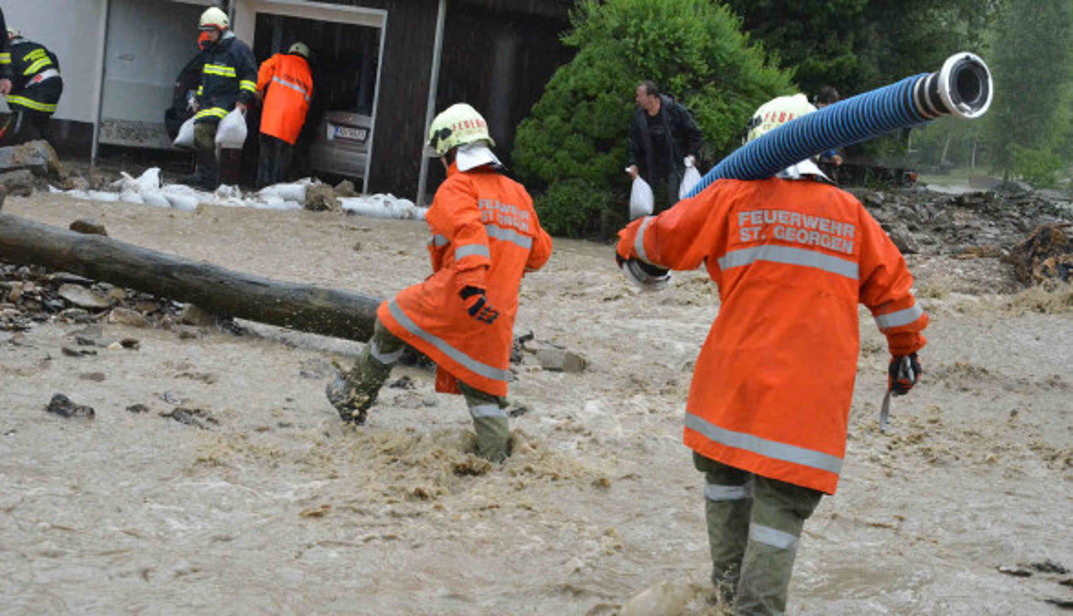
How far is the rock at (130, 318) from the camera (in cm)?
794.5
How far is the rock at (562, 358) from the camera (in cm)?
828.9
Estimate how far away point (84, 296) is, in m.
8.055
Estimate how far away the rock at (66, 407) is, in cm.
594.9
